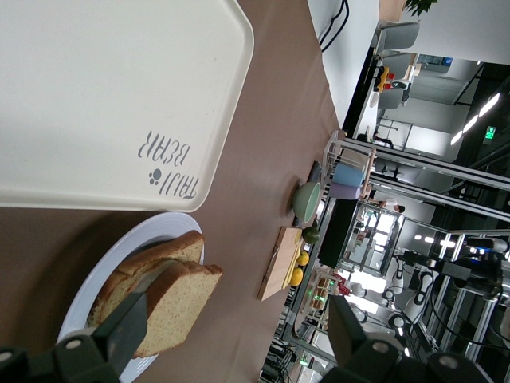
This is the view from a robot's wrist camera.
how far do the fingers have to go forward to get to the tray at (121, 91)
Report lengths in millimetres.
122
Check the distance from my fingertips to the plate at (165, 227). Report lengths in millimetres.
207
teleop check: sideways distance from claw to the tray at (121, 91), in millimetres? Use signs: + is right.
-111
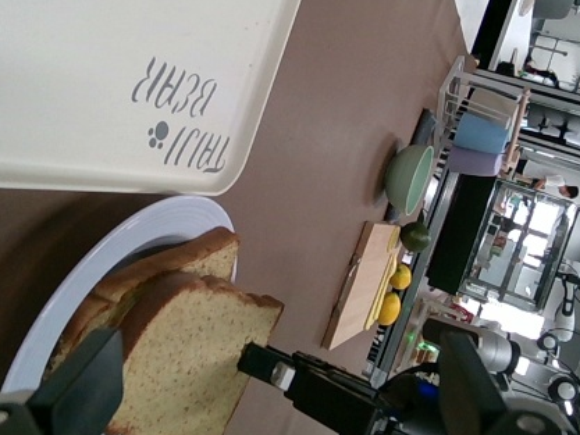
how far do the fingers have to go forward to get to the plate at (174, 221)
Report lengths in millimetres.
192
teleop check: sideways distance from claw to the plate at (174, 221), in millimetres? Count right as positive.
-83
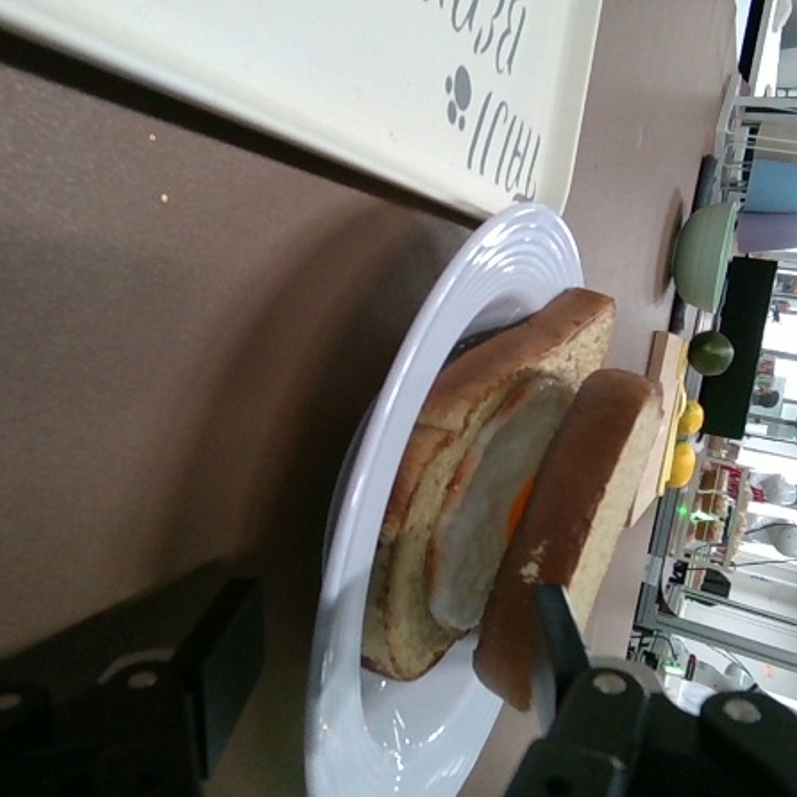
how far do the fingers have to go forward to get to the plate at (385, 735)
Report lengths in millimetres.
50
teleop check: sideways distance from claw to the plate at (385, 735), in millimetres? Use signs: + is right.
-7
